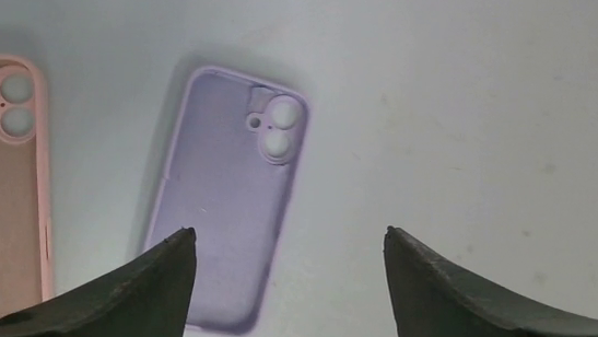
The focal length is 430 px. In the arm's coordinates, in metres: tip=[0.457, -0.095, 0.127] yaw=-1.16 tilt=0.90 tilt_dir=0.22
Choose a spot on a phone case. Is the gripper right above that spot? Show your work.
Phone case: pixel (229, 172)
Going straight down, the gripper lands at: (247, 214)
Gap right in the image ≈ -0.012 m
Gap up in the image ≈ 0.026 m
Image right, in the arm's axes = (cos(yaw), sin(yaw)) = (cos(-1.16), sin(-1.16)) = (0.399, -0.917)
Image up, in the arm's axes = (-sin(yaw), cos(yaw)) = (0.917, 0.399)
Move = gap right × image right + gap up × image up = -0.012 × (0.399, -0.917) + 0.026 × (0.917, 0.399) = (0.019, 0.021) m
Target = tip + move = (0.457, -0.095) + (0.019, 0.021) = (0.476, -0.074) m
Distance to move = √(0.019² + 0.021²) = 0.028 m
Lined up (within 0.02 m)? 0.028 ≥ 0.02, so no
